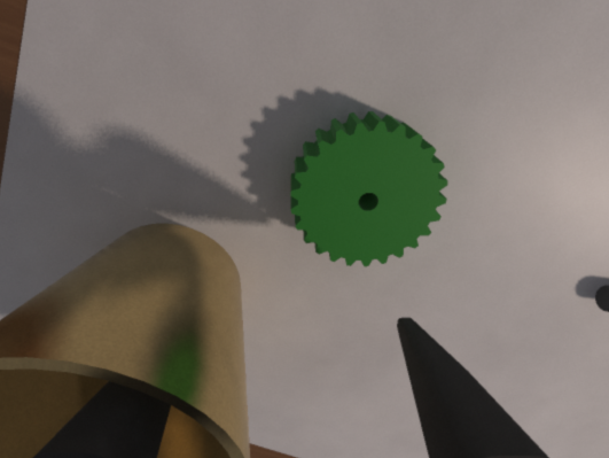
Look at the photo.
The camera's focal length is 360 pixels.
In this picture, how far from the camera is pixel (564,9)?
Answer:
105mm
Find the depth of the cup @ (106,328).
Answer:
73mm
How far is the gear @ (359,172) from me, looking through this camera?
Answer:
109mm
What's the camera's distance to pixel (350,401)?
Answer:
185mm
